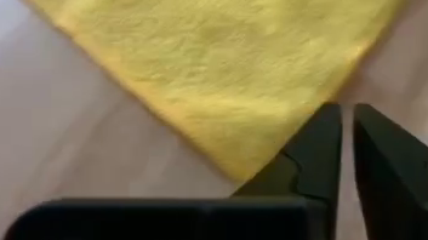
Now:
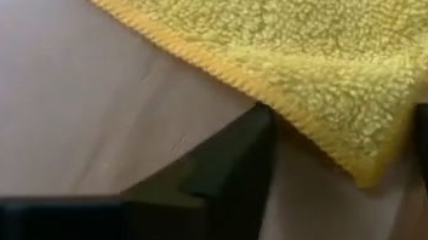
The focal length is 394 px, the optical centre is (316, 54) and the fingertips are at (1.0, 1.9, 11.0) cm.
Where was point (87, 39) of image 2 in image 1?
[66, 70]
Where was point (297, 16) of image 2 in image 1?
[220, 69]
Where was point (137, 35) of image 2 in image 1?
[103, 72]
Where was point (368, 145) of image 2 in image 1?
[248, 160]
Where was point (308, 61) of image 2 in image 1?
[221, 100]
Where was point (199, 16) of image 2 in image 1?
[151, 62]
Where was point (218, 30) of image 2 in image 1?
[163, 74]
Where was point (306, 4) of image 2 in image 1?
[227, 62]
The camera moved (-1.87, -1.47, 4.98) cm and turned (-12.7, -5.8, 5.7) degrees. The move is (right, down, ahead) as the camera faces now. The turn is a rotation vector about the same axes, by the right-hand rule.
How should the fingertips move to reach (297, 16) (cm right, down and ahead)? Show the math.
In image 1: (220, 69)
Lens distortion: small
With the camera's turn undone = (220, 69) rotated by (12.7, 5.8, -5.7) degrees = (258, -11)
Shift in x = 258 - 297 = -39 px
Pixels from centre = 258 - 316 = -58 px
Depth = (focal length · move right - pixels from centre · move ahead) / shift = (394 · (-1.87) - (-58) · 4.98) / (-39) = (-736.78 - (-288.84)) / (-39) = -447.94 / (-39) = 11.5 cm
Right of the camera = (x - centre x) · depth / focal length = (297 - 316) · 11.5 / 394 = -0.6 cm
Down from the camera = (y - centre y) · depth / focal length = (16 - 54) · 11.5 / 394 = -1.1 cm
From the fingertips = (right, down, depth) - fingertips = (-0.6, -1.1, 11.5) - (1.0, 1.9, 11.0) = (-1.6, -3.0, 0.5) cm
Would closing now pinch that exact spot? no
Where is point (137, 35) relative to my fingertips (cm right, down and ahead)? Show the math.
In image 1: (103, 72)
Lens distortion: small
With the camera's turn undone = (103, 72) rotated by (12.7, 5.8, -5.7) degrees = (149, 4)
Shift in y = 4 - 35 = -31 px
Pixels from centre = 4 - 54 = -50 px
Depth = (focal length · move down - pixels from centre · move ahead) / shift = (394 · (-1.47) - (-50) · 4.98) / (-31) = (-579.18 - (-249)) / (-31) = -330.18 / (-31) = 10.7 cm
Right of the camera = (x - centre x) · depth / focal length = (137 - 316) · 10.7 / 394 = -4.9 cm
Down from the camera = (y - centre y) · depth / focal length = (35 - 54) · 10.7 / 394 = -0.5 cm
From the fingertips = (right, down, depth) - fingertips = (-4.9, -0.5, 10.7) - (1.0, 1.9, 11.0) = (-5.9, -2.4, -0.3) cm
Would closing now pinch that exact spot? no
